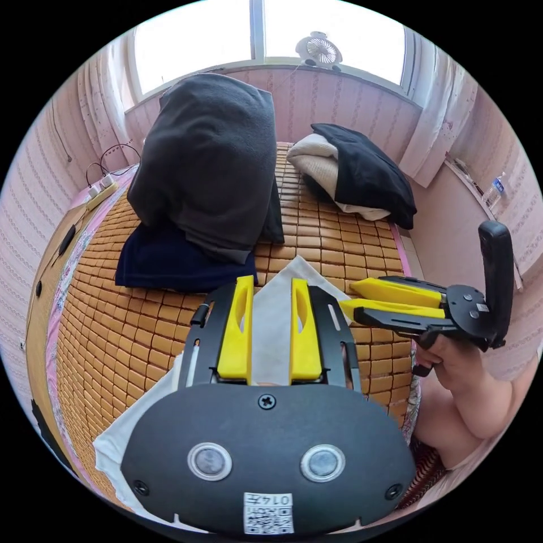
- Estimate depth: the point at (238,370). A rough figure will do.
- 6 cm
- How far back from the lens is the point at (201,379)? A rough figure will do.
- 5 cm
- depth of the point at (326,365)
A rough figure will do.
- 6 cm
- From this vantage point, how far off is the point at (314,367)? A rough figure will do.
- 6 cm
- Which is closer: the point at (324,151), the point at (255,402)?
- The point at (255,402)
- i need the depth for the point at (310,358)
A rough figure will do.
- 7 cm
